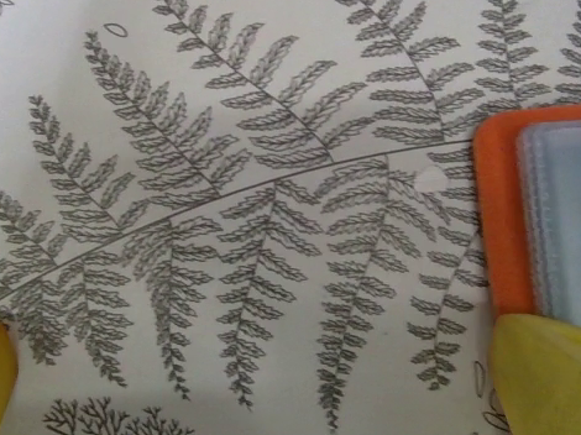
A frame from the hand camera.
teleop check: sideways distance from claw to the blue credit card? Measure in cm. A rough figure will do. -> 7 centimetres to the right
For pointing straight at the blue credit card, is the needed shift up or down in the camera frame? -> up
fingertips to the blue credit card, forward component along the gripper's axis only? Measure in cm. A rough figure will do. -> 2 centimetres
